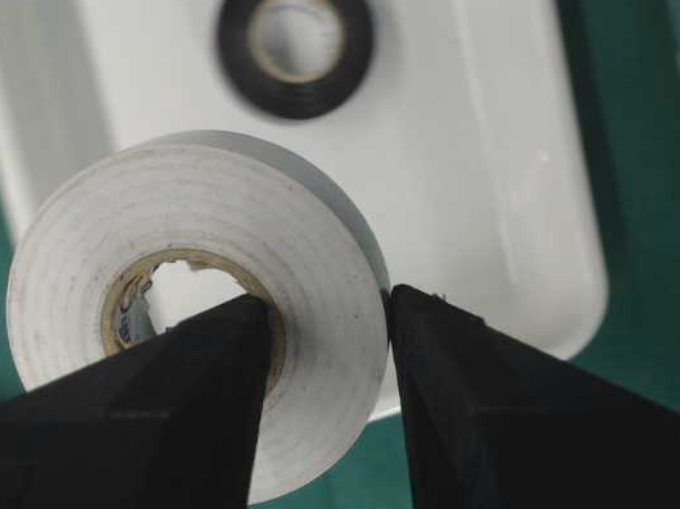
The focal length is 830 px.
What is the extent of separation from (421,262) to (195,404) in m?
0.279

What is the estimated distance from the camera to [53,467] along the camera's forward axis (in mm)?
80

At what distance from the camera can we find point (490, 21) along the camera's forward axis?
36.6cm

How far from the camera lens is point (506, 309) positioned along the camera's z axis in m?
0.383

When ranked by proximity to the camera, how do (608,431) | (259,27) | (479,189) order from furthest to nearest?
(479,189), (259,27), (608,431)

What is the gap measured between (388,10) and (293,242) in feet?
0.818

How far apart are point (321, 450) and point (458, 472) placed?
2.41 inches

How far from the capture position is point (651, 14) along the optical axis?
39.4 centimetres

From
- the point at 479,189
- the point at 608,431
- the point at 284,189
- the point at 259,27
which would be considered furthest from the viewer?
the point at 479,189

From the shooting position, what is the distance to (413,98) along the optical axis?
37.2 centimetres

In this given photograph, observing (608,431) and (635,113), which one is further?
(635,113)

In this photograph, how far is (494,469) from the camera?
0.080 m

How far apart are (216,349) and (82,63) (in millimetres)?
260

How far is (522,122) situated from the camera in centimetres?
36.4

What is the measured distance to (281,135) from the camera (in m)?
0.361

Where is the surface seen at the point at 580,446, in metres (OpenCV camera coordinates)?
(0.024, 0.019, 0.082)

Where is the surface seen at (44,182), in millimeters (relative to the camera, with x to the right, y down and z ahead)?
(-110, -27, 312)

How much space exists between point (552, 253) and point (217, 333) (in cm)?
26.9

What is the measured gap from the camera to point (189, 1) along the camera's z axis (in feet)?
1.152

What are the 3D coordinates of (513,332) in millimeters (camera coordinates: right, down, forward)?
(78, 35, 374)

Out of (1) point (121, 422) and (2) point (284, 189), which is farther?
(2) point (284, 189)

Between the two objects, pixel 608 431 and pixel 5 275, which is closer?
pixel 608 431

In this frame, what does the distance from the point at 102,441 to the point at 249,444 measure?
0.060m
